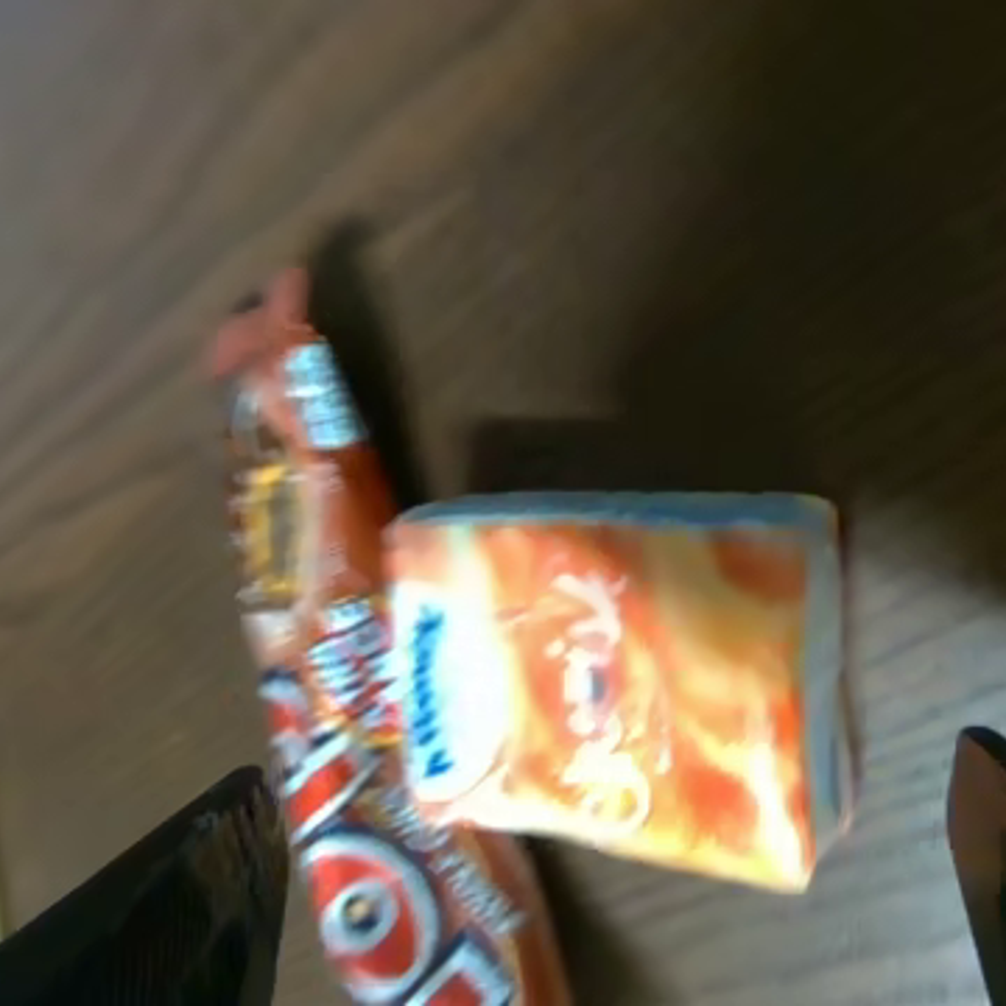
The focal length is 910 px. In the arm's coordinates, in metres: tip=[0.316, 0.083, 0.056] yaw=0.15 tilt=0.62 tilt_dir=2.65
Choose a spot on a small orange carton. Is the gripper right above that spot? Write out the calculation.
Small orange carton: pixel (627, 672)
Where the gripper would land: (721, 733)
Error right in the picture ≈ -0.014 m
Error up in the picture ≈ 0.007 m
Picture right, in the arm's axes = (cos(yaw), sin(yaw)) = (cos(0.15), sin(0.15)) = (0.989, 0.149)
Picture up, in the arm's axes = (-sin(yaw), cos(yaw)) = (-0.149, 0.989)
Move = error right × picture right + error up × picture up = -0.014 × (0.989, 0.149) + 0.007 × (-0.149, 0.989) = (-0.015, 0.005) m
Target = tip + move = (0.316, 0.083) + (-0.015, 0.005) = (0.301, 0.088) m
Length of the move = √((-0.015)² + 0.005²) = 0.016 m
Lined up (within 0.02 m)? 0.016 < 0.02, so yes
